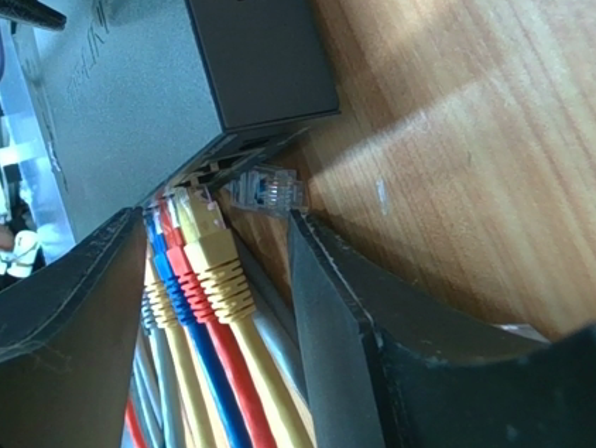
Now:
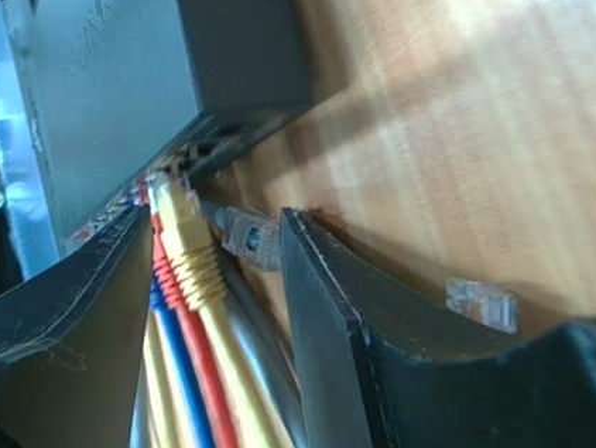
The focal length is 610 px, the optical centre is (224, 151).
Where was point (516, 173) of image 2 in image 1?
[397, 20]
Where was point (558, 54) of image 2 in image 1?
out of view
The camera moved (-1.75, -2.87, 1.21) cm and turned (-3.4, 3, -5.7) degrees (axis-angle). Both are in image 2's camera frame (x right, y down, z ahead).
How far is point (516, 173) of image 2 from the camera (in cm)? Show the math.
Match in image 1: (397, 20)
Lens distortion: small
Corrected for the turn = (397, 20) rotated by (3.4, -3, 5.7) degrees = (379, 0)
Shift in y = 0 − 173 = -173 px
Pixels from centre = 0 − 151 = -151 px
Depth = (focal length × move down − pixels from centre × move ahead) ÷ shift = (610 × (-2.87) − (-151) × 1.21) ÷ (-173) = (-1750.7 − (-182.71)) ÷ (-173) = -1567.99 ÷ (-173) = 9.1 cm
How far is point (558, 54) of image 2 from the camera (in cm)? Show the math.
Match in image 1: out of view, so can't triangulate
Estimated depth ≈ 8.1 cm
